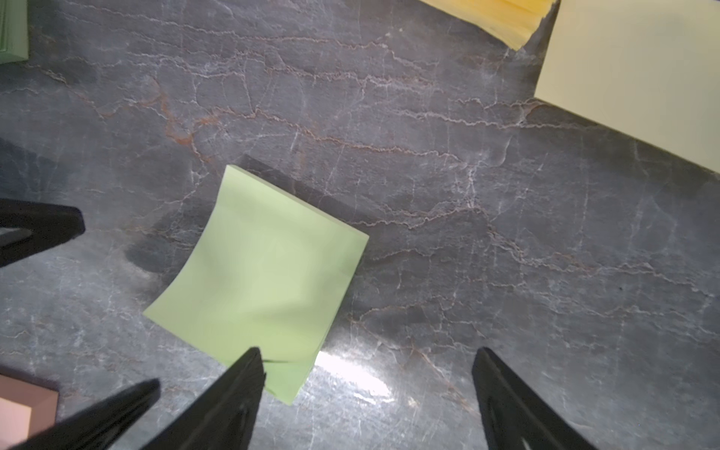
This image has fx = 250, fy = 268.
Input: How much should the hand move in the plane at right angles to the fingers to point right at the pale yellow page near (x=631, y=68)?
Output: 124 mm right / 94 mm up.
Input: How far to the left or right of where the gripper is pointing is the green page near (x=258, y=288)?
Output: 57 mm left.
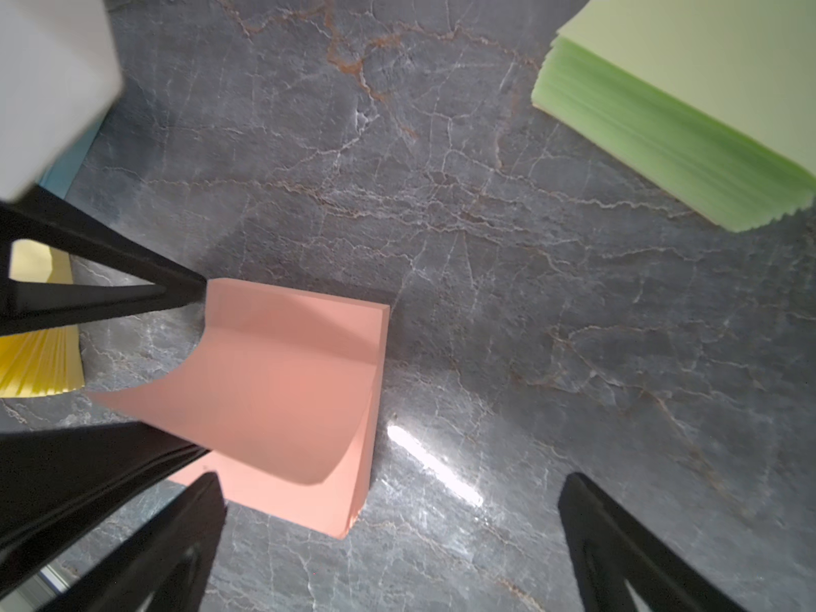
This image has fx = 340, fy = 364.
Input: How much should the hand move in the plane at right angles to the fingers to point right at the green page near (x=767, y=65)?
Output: 105 mm right / 99 mm up.
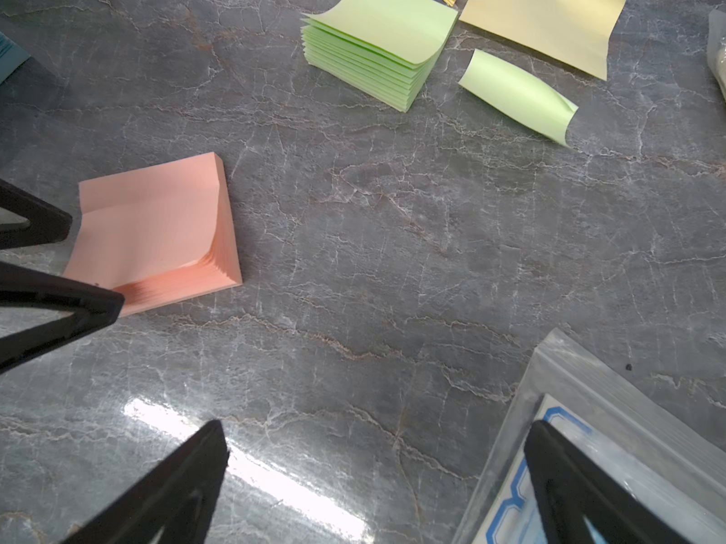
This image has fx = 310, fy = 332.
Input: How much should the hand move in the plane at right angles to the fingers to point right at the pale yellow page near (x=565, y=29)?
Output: 135 mm right / 131 mm up.
